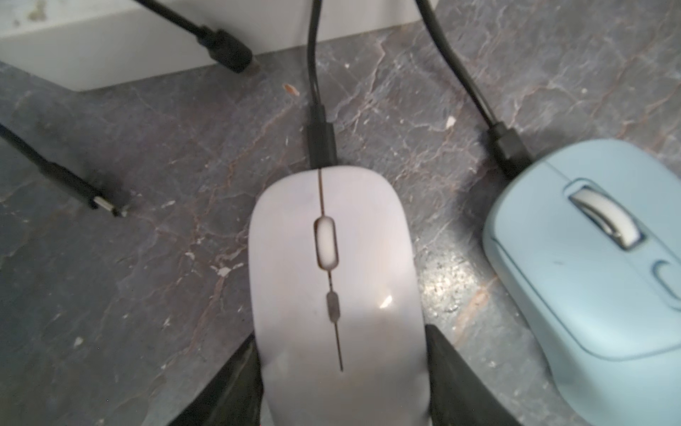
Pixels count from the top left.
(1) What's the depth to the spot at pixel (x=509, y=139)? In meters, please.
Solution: 0.089 meters from the camera.
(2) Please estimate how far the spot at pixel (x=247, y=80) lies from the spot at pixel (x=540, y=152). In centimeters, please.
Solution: Just about 12.0 centimeters.
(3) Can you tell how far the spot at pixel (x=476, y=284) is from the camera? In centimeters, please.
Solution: It's about 9.8 centimeters away.
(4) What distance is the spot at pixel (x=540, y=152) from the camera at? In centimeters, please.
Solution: Looks like 9.5 centimeters.
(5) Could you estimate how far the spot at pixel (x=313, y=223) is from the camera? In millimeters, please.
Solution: Roughly 77 millimeters from the viewpoint.
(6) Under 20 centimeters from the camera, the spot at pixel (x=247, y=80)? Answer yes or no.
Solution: Yes
